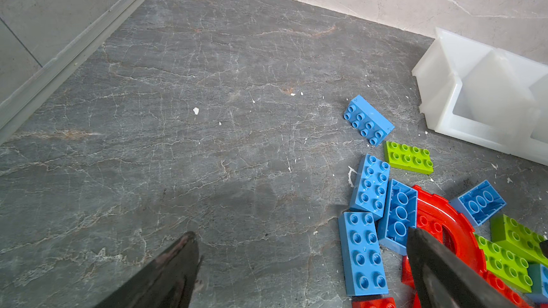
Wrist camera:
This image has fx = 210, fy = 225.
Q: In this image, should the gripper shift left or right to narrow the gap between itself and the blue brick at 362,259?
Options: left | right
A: right
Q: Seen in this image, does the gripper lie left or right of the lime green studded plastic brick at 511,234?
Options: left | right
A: left
